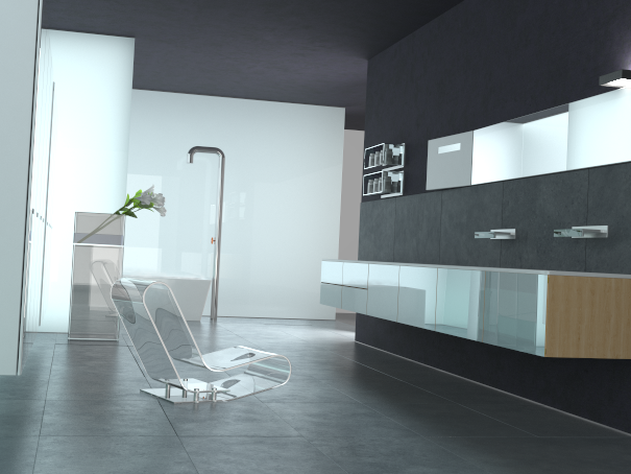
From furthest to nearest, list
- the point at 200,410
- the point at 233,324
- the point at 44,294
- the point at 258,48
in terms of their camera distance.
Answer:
the point at 233,324 > the point at 258,48 > the point at 44,294 > the point at 200,410

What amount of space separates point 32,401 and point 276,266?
976 centimetres

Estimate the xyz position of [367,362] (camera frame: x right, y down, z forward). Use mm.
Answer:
(555, 1341, 9910)

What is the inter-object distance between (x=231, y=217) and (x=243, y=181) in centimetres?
67

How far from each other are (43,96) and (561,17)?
4154mm

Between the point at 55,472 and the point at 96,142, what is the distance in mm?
7638

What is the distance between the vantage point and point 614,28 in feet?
22.2

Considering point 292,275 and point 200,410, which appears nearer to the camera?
point 200,410

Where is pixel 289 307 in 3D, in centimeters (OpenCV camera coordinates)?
(-46, 123, 1614)

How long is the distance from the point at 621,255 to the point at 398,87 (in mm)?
5231

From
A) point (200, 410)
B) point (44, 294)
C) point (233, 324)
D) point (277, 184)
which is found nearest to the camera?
point (200, 410)

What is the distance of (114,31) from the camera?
1148 cm

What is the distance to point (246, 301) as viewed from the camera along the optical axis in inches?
627

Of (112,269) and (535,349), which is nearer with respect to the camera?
(535,349)

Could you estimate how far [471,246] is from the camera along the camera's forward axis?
891cm

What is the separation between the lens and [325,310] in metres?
16.3

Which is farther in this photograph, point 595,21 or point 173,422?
point 595,21

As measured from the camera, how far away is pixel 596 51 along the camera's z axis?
22.9 feet

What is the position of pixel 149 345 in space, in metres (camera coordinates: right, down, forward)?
(-1.22, 0.79, 6.78)

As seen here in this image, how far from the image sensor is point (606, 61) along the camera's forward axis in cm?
684

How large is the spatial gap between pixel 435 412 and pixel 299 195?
9.65m

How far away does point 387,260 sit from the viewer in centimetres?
1125

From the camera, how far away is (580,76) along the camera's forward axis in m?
7.18
